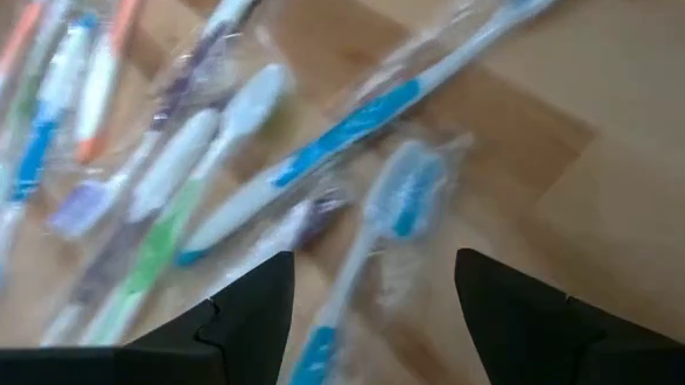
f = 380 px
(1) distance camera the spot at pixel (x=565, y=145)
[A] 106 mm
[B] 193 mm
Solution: A
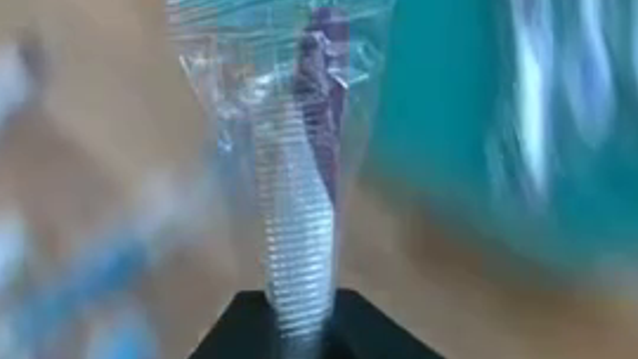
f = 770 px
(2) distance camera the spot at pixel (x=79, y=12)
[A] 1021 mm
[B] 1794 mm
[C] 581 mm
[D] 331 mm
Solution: D
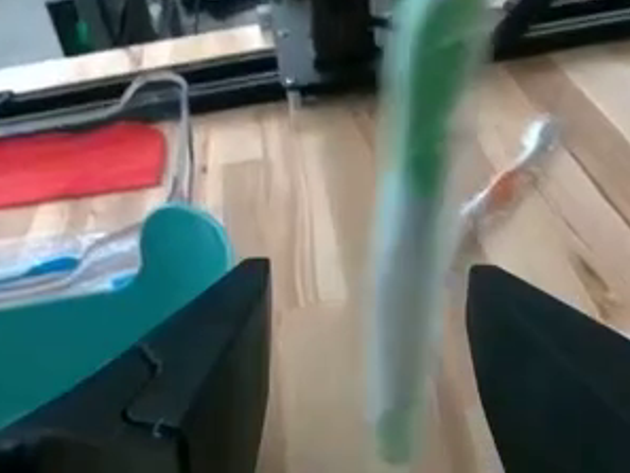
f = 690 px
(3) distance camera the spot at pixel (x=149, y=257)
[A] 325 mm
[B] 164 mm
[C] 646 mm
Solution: A
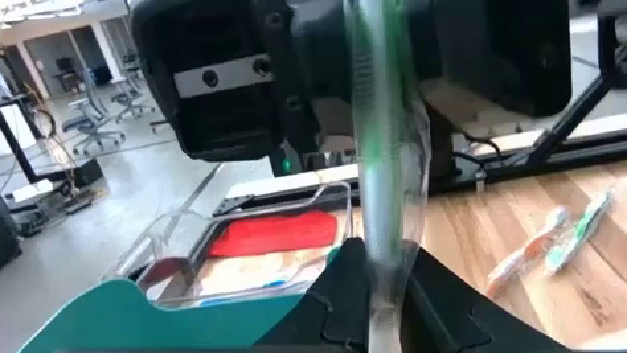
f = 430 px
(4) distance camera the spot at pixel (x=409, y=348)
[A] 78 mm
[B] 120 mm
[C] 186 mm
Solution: A
